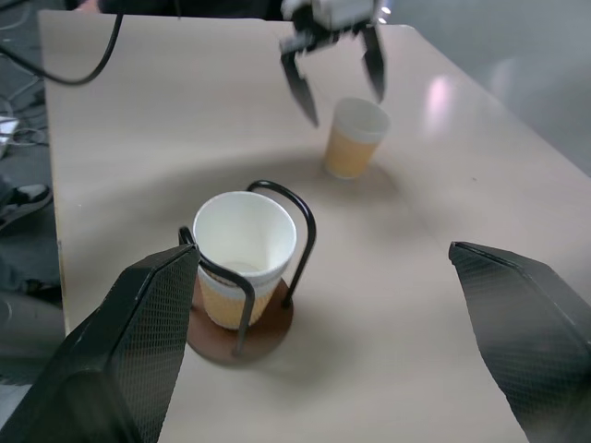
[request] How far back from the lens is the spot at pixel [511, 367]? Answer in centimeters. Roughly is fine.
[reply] 8 centimeters
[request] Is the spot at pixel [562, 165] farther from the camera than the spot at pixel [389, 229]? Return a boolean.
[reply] true
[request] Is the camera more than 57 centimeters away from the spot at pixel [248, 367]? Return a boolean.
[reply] false
